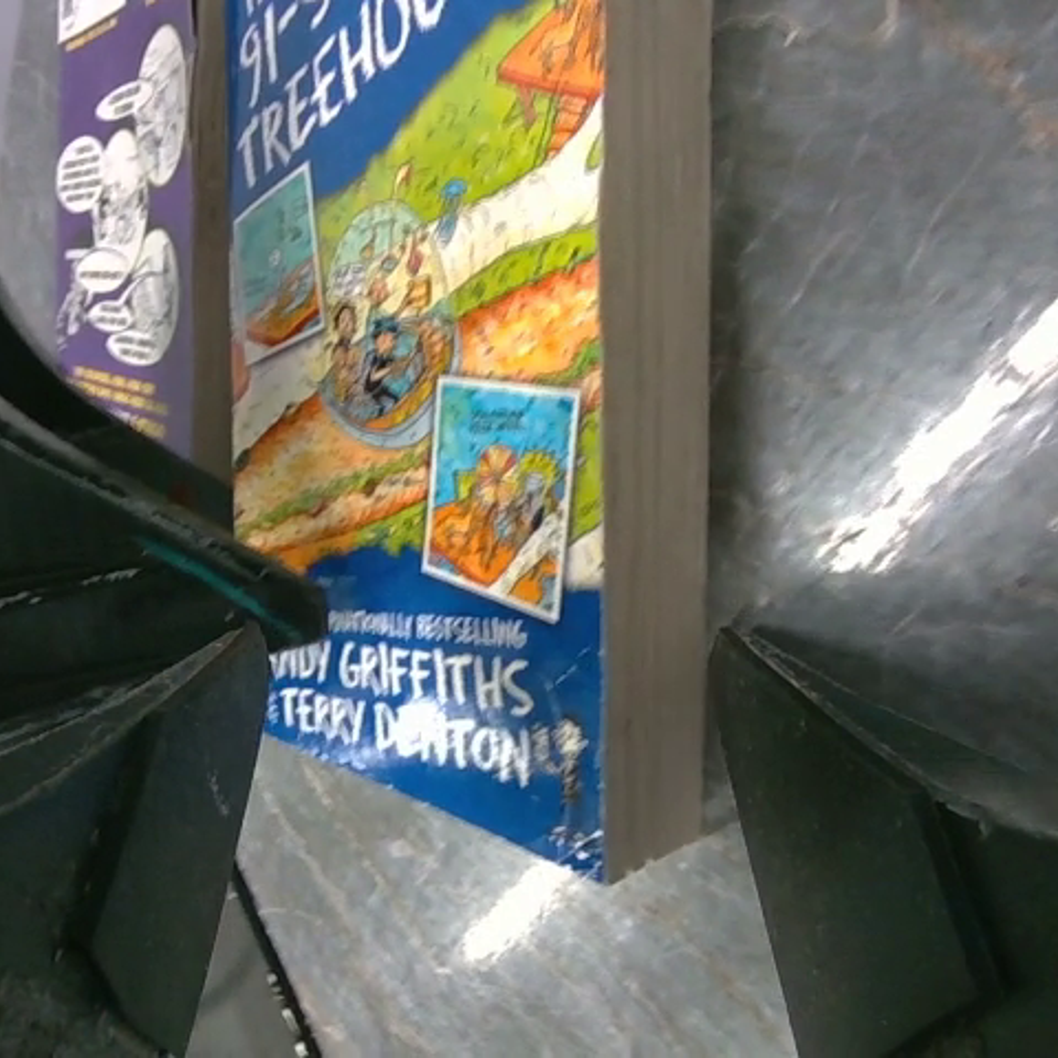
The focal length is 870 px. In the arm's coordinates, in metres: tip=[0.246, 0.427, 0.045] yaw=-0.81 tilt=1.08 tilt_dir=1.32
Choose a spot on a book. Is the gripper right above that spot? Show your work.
Book: pixel (435, 329)
Spot straight below the gripper: (510, 647)
Offset right in the image ≈ -0.018 m
Offset up in the image ≈ 0.059 m
Image right, in the arm's axes = (cos(yaw), sin(yaw)) = (cos(-0.81), sin(-0.81)) = (0.689, -0.724)
Image up, in the arm's axes = (-sin(yaw), cos(yaw)) = (0.724, 0.689)
Move = offset right × image right + offset up × image up = -0.018 × (0.689, -0.724) + 0.059 × (0.724, 0.689) = (0.030, 0.054) m
Goal = tip + move = (0.246, 0.427) + (0.030, 0.054) = (0.276, 0.481) m
Distance to move = √(0.030² + 0.054²) = 0.062 m
Lined up (within 0.02 m)? 0.062 ≥ 0.02, so no
